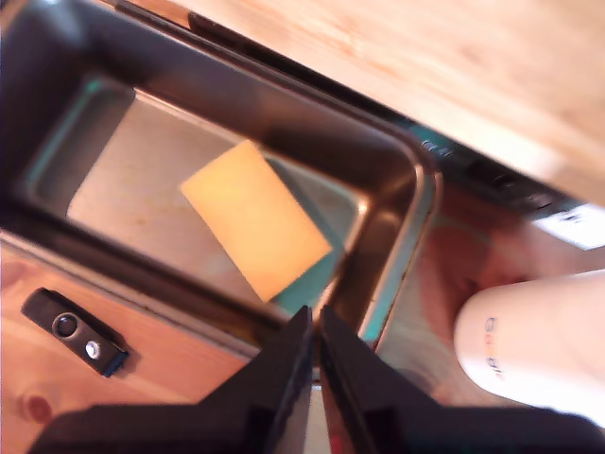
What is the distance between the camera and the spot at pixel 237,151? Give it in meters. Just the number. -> 0.28
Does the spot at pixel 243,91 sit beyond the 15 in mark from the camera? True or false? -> false
